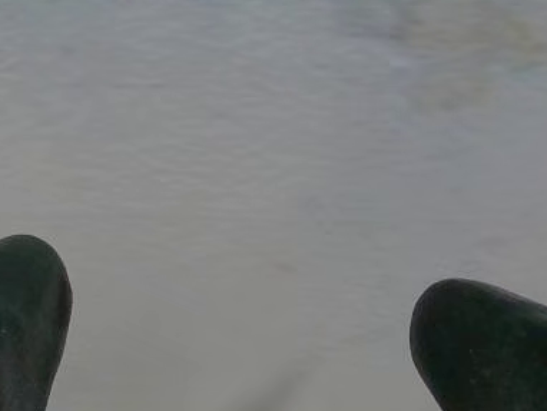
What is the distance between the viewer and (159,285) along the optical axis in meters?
0.29

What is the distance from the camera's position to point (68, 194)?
0.25 meters

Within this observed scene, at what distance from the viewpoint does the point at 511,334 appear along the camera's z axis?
0.08m

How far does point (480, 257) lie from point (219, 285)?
5.83 inches

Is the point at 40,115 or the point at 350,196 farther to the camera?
the point at 350,196

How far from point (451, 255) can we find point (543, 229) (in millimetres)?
52

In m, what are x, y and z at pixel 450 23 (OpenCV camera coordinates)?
(0.073, -0.075, 0.259)

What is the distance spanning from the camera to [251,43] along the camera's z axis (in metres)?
0.24

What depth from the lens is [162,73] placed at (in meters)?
0.24

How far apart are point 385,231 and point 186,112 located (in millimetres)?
125

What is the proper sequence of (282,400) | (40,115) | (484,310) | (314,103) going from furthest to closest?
1. (282,400)
2. (314,103)
3. (40,115)
4. (484,310)

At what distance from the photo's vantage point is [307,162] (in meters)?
0.28

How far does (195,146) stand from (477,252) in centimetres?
17.5

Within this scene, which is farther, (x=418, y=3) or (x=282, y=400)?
(x=282, y=400)

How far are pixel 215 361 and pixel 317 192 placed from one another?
12.0cm

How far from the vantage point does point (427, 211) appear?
12.23 inches

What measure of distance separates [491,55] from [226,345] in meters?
0.20

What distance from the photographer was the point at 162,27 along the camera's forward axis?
0.743 ft

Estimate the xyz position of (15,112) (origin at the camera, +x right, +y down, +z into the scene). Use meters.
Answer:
(-0.103, -0.037, 0.227)

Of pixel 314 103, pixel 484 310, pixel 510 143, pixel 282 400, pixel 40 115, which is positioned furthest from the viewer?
pixel 282 400

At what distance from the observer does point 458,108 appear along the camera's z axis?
0.926 feet

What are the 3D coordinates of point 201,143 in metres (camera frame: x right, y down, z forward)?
(-0.032, -0.027, 0.257)

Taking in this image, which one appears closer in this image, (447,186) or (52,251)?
(52,251)
